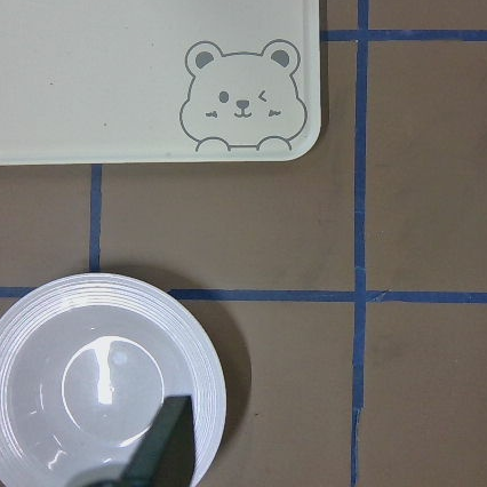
Estimate how far from the lens the round plate at <80, 364> is. Tell me briefly. Depth: 0.486 metres.
tool tip to the tray at <111, 49>, in tool frame
Tell me briefly. The tray at <111, 49> is 0.199 metres left, 0.170 metres up and 0.350 metres forward.
Is the round plate at <80, 364> leftwards compared to the claw? Yep.
